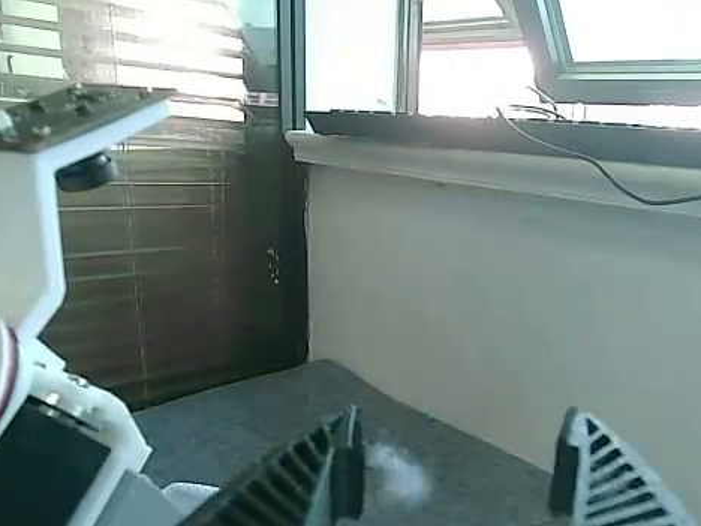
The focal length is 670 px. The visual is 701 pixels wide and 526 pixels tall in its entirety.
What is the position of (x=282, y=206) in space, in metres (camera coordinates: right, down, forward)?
(-0.077, -0.065, 0.788)

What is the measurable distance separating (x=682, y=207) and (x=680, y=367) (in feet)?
0.408

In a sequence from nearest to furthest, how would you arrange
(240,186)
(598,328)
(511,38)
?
(598,328), (240,186), (511,38)

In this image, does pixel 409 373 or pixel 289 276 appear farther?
pixel 289 276

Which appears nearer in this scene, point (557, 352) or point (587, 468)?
point (587, 468)

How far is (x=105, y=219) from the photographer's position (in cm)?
69.6

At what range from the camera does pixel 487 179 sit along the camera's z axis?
0.525 metres

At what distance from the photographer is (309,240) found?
2.637 ft

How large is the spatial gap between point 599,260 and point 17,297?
434mm

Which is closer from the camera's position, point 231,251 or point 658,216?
point 658,216

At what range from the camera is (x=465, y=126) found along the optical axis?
52.5 cm

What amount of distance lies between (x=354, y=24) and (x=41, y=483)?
0.756 metres

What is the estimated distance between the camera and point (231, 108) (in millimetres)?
762

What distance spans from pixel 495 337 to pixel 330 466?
503 millimetres

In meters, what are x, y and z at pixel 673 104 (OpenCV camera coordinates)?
(0.401, -0.198, 0.822)

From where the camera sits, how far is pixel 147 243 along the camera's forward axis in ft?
2.370

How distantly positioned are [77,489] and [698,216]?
37.7cm

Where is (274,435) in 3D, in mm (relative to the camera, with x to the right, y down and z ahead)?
(-70, 160, 630)

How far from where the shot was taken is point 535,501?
0.518m

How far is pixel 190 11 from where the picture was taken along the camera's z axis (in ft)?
2.395

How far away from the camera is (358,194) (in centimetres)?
71.6

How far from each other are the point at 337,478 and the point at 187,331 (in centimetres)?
66.8

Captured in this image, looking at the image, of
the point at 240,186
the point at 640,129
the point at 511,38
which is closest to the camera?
the point at 640,129
